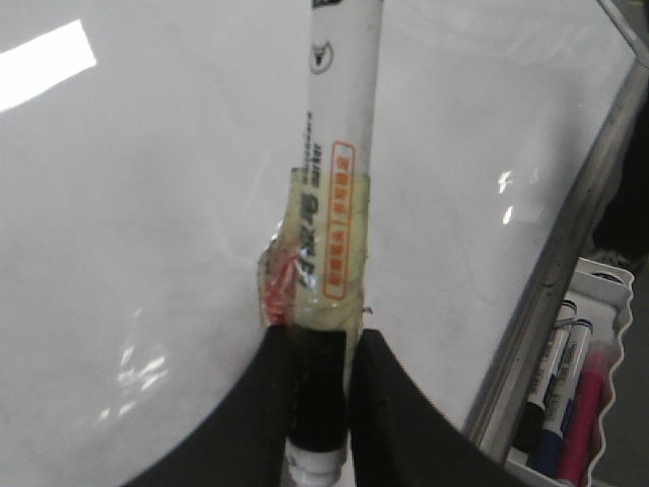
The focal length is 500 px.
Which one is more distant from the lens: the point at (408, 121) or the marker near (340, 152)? the point at (408, 121)
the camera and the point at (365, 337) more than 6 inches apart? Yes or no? no
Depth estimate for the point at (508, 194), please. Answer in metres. 0.266 metres
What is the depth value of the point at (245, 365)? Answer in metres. 0.152 metres
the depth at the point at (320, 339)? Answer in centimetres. 10.2 centimetres
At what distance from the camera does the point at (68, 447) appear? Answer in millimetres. 120 millimetres
